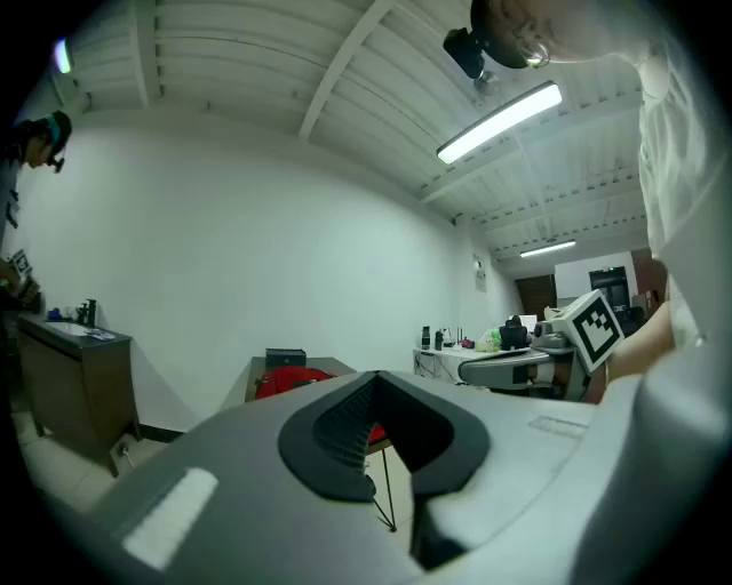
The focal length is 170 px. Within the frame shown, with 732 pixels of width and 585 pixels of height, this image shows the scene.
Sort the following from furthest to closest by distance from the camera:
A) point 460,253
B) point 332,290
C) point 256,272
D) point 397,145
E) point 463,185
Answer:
point 460,253 → point 463,185 → point 397,145 → point 332,290 → point 256,272

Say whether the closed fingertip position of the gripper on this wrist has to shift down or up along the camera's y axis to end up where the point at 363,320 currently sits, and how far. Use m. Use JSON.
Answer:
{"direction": "down", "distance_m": 0.200}

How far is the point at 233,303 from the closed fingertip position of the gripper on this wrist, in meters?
1.230

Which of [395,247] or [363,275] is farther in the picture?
[395,247]

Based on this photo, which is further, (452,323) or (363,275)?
(452,323)

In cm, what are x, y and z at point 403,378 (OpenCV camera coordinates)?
(2.1, 5.4, 9.9)

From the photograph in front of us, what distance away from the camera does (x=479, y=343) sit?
59.78 inches

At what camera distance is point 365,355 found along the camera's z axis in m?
1.471

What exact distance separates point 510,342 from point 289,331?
10.109 ft

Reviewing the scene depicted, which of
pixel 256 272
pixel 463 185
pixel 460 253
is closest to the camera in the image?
pixel 256 272

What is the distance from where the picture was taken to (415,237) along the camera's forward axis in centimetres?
203.8

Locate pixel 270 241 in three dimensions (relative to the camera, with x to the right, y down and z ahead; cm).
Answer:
(-71.3, -36.2, 112.1)

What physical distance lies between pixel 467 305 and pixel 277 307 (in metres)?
2.443

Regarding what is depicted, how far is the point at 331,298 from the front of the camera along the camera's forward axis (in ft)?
4.427

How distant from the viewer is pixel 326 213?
1392 mm

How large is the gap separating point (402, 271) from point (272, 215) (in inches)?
52.25

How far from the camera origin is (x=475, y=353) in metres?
1.441

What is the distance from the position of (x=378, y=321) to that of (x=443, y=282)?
1227 mm

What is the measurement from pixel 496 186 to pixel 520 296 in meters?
4.323

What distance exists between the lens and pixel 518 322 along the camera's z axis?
2.538 metres

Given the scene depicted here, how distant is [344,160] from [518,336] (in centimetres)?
341.9

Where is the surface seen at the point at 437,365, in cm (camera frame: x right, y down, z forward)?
(74.9, 81.3, 175.3)

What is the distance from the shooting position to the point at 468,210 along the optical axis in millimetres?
2552

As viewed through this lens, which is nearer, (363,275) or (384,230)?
(363,275)

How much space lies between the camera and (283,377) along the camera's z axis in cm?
47.1

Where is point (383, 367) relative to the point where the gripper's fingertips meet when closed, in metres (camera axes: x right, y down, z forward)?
(0.127, 0.671, 1.457)

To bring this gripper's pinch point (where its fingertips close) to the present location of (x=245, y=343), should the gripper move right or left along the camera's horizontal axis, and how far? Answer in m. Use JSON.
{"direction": "left", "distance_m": 0.825}
